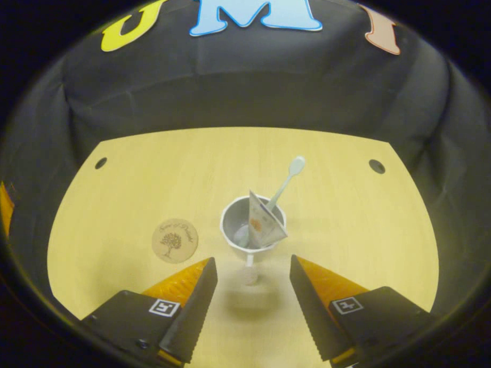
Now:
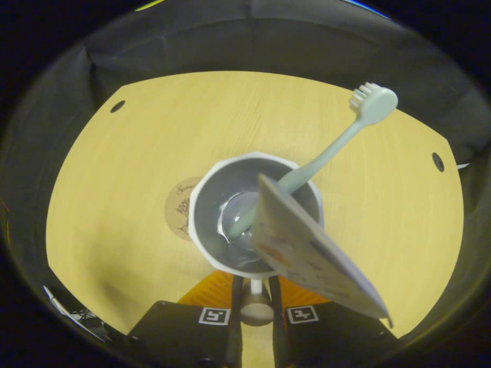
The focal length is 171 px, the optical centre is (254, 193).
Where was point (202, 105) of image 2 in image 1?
[172, 162]
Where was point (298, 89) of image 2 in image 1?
[244, 139]
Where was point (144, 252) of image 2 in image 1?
[139, 277]
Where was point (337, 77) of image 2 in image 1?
[276, 120]
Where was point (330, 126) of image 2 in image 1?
[269, 165]
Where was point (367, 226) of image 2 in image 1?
[310, 234]
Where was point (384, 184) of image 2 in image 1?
[321, 199]
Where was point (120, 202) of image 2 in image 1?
[116, 240]
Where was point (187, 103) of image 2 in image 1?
[160, 161]
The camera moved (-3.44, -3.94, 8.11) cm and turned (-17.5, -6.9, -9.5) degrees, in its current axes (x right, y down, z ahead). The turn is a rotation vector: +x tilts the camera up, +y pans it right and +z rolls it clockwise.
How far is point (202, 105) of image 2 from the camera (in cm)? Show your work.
Same point in image 1: (172, 162)
Lens distortion: too large to triangulate
Depth ≈ 28.6 cm
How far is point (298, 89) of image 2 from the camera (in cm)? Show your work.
Same point in image 1: (244, 139)
Lens distortion: too large to triangulate
Depth ≈ 29.2 cm
